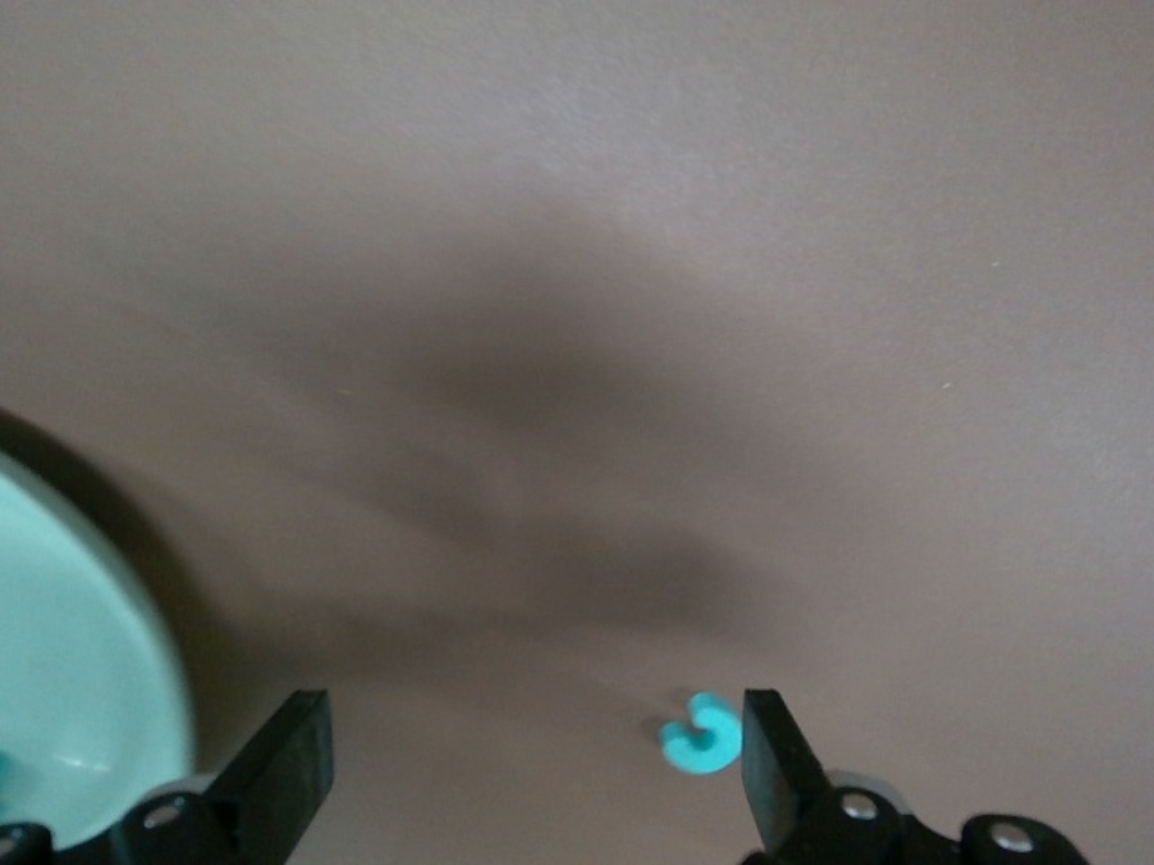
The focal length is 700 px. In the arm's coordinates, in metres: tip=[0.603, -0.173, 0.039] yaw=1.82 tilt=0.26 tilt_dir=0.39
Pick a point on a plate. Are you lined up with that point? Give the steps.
Plate: pixel (94, 692)
Spot straight below the gripper: (541, 600)
Offset right in the image ≈ -0.133 m
Offset up in the image ≈ -0.023 m
Image right, in the arm's axes = (cos(yaw), sin(yaw)) = (cos(1.82), sin(1.82)) = (-0.247, 0.969)
Image up, in the arm's axes = (-sin(yaw), cos(yaw)) = (-0.969, -0.247)
Move = offset right × image right + offset up × image up = -0.133 × (-0.247, 0.969) + (-0.023) × (-0.969, -0.247) = (0.055, -0.123) m
Goal = tip + move = (0.603, -0.173) + (0.055, -0.123) = (0.658, -0.296) m
Distance to move = √(0.055² + (-0.123)²) = 0.135 m
Lined up (within 0.02 m)? 0.135 ≥ 0.02, so no
